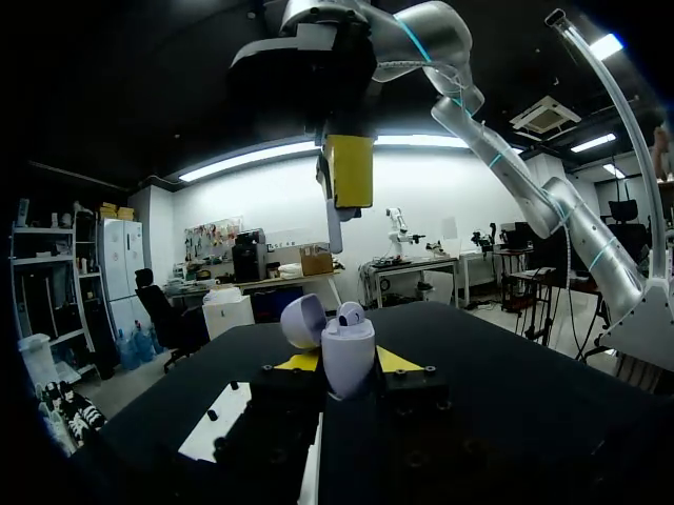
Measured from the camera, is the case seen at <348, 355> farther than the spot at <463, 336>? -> no
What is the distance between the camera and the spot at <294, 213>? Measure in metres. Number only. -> 3.001
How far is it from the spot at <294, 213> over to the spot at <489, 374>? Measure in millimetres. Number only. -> 3070
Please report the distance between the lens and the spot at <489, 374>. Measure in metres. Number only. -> 0.241
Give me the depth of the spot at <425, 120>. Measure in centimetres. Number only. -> 261.2
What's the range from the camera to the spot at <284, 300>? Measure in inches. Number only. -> 105.4
